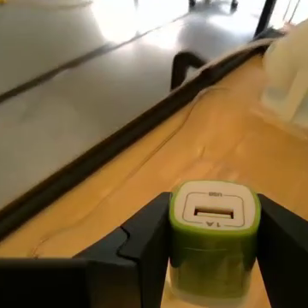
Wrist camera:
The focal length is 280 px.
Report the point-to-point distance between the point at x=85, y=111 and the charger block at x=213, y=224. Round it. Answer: 161 cm.
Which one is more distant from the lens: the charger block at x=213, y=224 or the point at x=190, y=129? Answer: The point at x=190, y=129.
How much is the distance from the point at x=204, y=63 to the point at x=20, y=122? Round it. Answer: 136 cm.
